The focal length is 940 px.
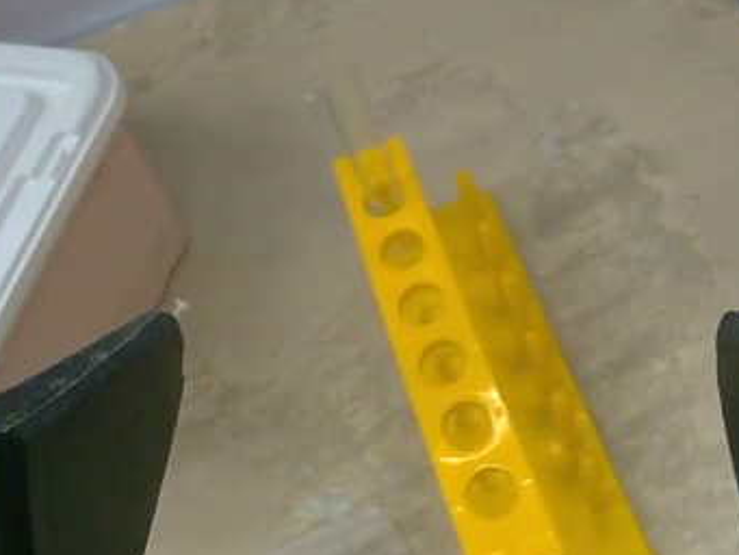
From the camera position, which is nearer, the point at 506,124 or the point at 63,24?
the point at 506,124

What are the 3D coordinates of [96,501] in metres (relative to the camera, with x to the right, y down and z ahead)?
(-0.033, 0.027, 0.119)

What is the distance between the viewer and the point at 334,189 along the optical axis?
600mm

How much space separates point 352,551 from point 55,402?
15.85 inches

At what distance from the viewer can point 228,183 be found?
2.050 feet

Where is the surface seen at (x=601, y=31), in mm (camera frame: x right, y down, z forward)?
(153, -162, 603)

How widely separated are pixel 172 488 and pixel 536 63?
0.342 metres

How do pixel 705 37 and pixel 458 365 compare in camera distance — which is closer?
pixel 458 365

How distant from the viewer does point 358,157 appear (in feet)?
1.604

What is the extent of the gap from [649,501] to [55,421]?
40.4 cm

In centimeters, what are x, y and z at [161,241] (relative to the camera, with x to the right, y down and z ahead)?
(-12.3, -2.2, 57.9)

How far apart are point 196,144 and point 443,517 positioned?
309 mm

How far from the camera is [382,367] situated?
53.3 cm

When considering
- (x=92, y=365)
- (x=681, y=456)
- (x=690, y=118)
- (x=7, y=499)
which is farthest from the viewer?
(x=690, y=118)

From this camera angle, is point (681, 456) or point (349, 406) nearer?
point (681, 456)

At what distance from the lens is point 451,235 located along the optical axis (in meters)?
0.494

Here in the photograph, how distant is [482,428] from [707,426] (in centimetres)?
13.6

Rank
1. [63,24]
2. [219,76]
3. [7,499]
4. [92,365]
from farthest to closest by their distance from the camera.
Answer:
[63,24] → [219,76] → [92,365] → [7,499]

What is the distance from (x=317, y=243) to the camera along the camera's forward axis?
0.584 meters

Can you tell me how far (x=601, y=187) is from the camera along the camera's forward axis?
0.549m

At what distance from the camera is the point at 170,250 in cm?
59.0

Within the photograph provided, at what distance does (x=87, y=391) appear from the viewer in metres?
0.116

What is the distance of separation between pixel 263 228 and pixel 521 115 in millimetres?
177
